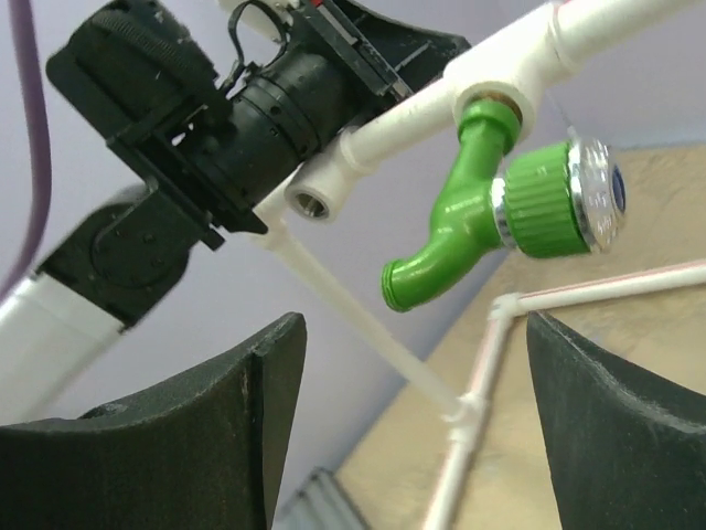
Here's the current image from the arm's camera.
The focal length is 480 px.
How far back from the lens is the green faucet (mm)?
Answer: 143
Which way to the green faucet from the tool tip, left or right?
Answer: right
